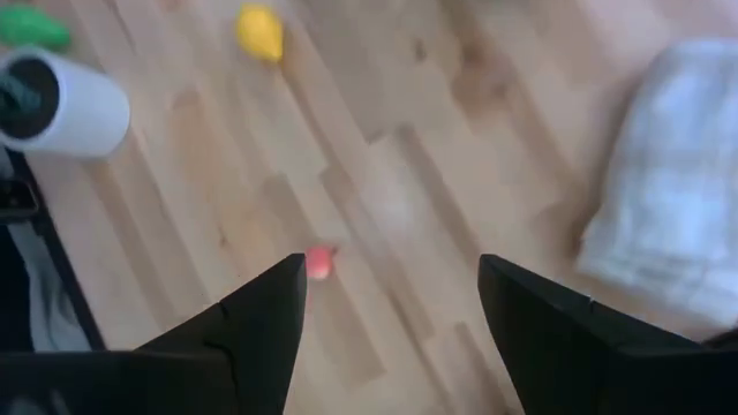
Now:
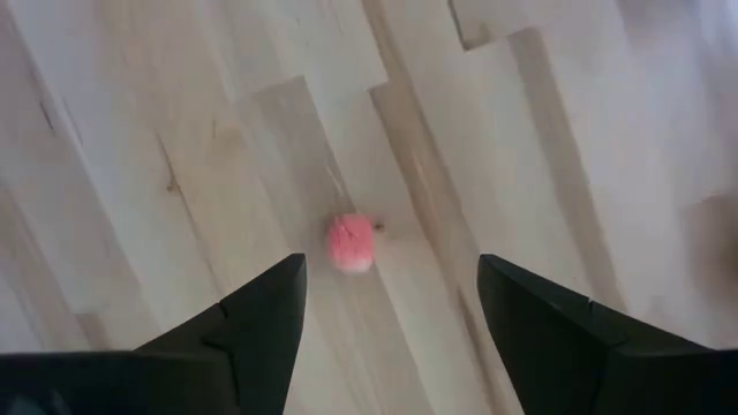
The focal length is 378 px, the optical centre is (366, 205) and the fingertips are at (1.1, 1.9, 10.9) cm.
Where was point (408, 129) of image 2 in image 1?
[342, 192]
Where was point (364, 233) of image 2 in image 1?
[326, 255]
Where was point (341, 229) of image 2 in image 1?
[313, 255]
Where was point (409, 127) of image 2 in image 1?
[343, 190]
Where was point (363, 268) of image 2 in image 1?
[324, 275]
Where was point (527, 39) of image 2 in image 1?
[405, 133]
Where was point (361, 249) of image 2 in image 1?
[322, 264]
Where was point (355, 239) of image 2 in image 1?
[319, 259]
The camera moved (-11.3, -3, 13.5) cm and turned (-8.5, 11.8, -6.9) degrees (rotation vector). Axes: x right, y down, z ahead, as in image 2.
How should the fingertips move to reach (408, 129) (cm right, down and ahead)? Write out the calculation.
Same point in image 1: (342, 192)
Lens distortion: small
With the camera's turn undone = (342, 192) rotated by (8.5, -11.8, 6.9) degrees = (266, 126)
Disparity in x = 266 − 408 = -142 px
Pixels from centre = 266 − 366 = -100 px
Depth = (focal length × move right − pixels from centre × move ahead) / disparity = (378 × (-11.3) − (-100) × 13.5) / (-142) = (-4271.4 − (-1350)) / (-142) = -2921.4 / (-142) = 20.6 cm
Right of the camera = (x − centre x) × depth / focal length = (408 − 366) × 20.6 / 378 = 2.3 cm
Down from the camera = (y − centre y) × depth / focal length = (129 − 205) × 20.6 / 378 = -4.1 cm
From the fingertips = (right, down, depth) − fingertips = (2.3, -4.1, 20.6) − (1.1, 1.9, 10.9) = (1.2, -6.0, 9.7) cm
Between the fingers? no
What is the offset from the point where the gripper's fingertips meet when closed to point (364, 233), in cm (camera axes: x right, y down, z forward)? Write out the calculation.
Same point in image 1: (326, 255)
Lens distortion: small
With the camera's turn undone = (326, 255) rotated by (8.5, -11.8, 6.9) degrees = (242, 189)
Disparity in x = 242 − 364 = -122 px
Pixels from centre = 242 − 366 = -124 px
Depth = (focal length × move right − pixels from centre × move ahead) / disparity = (378 × (-11.3) − (-124) × 13.5) / (-122) = (-4271.4 − (-1674)) / (-122) = -2597.4 / (-122) = 21.3 cm
Right of the camera = (x − centre x) × depth / focal length = (364 − 366) × 21.3 / 378 = -0.1 cm
Down from the camera = (y − centre y) × depth / focal length = (233 − 205) × 21.3 / 378 = 1.6 cm
From the fingertips = (right, down, depth) − fingertips = (-0.1, 1.6, 21.3) − (1.1, 1.9, 10.9) = (-1.2, -0.3, 10.4) cm
Between the fingers? no
